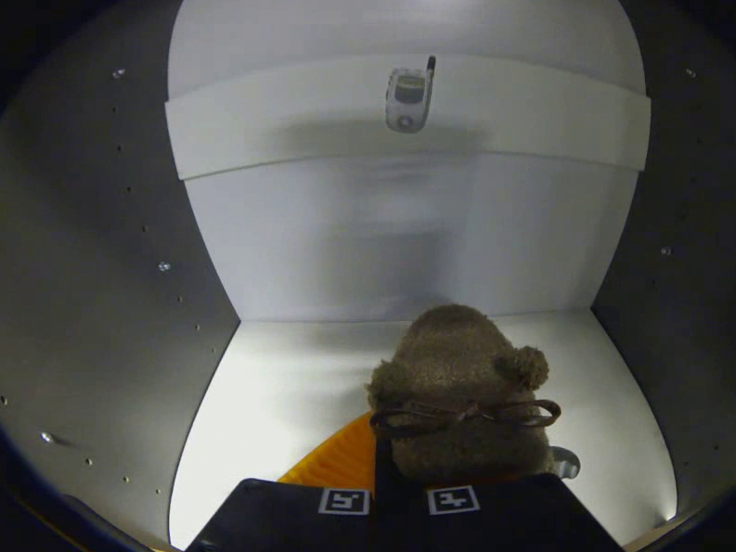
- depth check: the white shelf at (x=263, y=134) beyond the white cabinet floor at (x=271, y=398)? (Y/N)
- N
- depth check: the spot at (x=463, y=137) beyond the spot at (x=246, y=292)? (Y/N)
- N
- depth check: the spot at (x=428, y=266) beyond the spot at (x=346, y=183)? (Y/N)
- Y
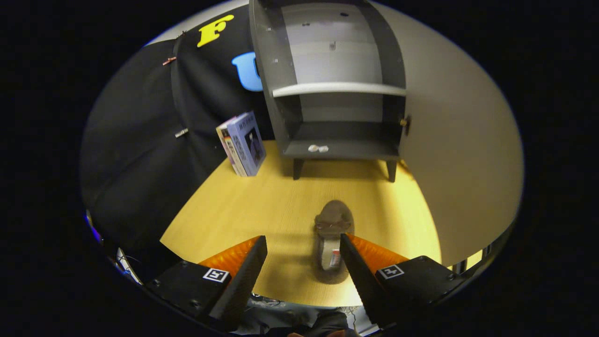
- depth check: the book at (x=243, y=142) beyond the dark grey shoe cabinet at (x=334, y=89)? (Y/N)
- Y
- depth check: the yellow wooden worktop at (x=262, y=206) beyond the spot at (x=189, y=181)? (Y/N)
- N
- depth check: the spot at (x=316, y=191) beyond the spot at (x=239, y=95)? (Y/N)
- N
